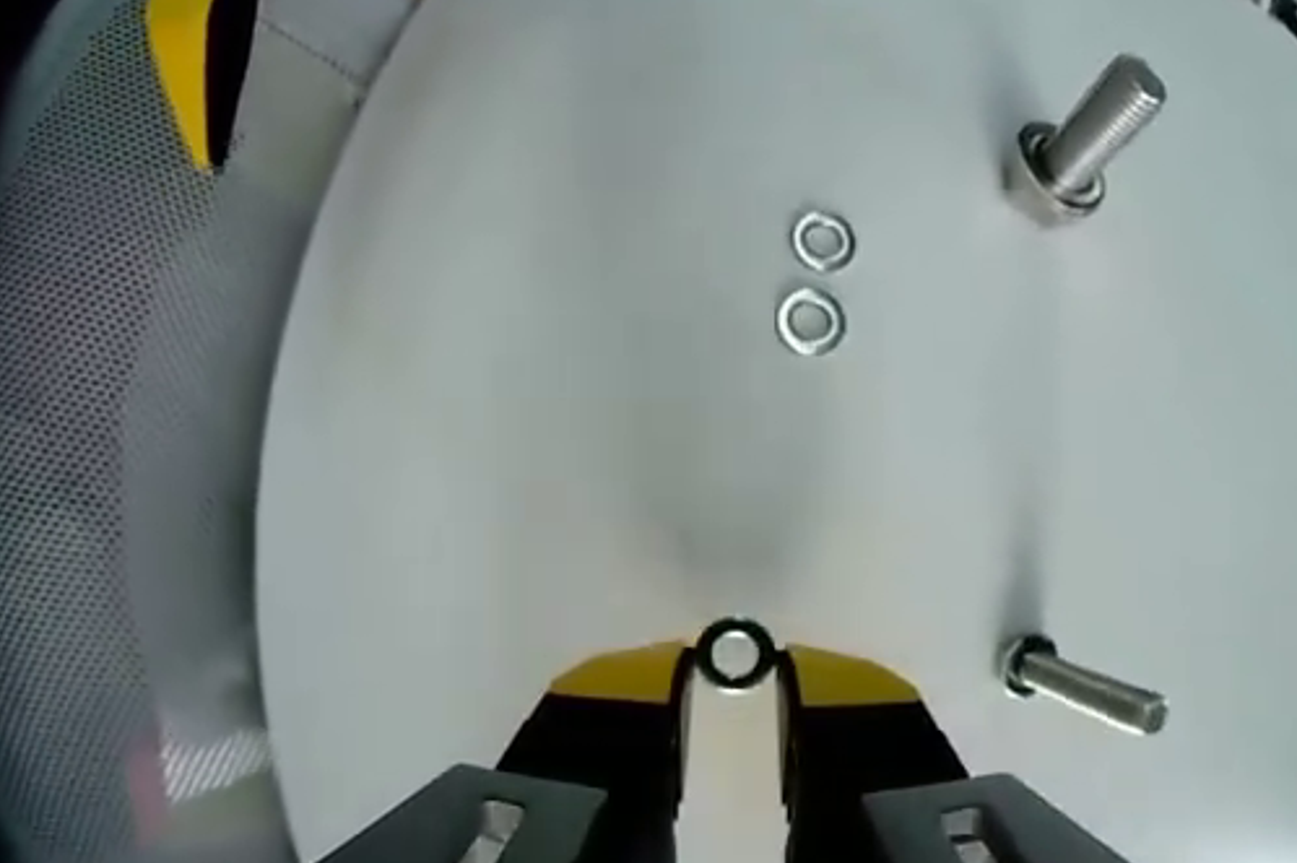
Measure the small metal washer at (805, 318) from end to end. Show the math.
Actual size: about 1.9 cm
Endpoints: (785, 298), (835, 347)
Apparent size = sqrt((835 - 785)^2 + (347 - 298)^2) = 70 px
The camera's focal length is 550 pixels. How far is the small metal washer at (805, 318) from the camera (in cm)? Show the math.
Depth = focal length * actual size / apparent size = 550 * 1.9 / 70 = 14.9 cm
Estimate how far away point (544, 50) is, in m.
0.169
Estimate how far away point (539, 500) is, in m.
0.137
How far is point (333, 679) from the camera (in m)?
0.126
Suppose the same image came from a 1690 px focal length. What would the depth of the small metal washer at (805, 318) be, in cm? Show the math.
Depth = focal length * actual size / apparent size = 1690 * 1.9 / 70 = 45.9 cm
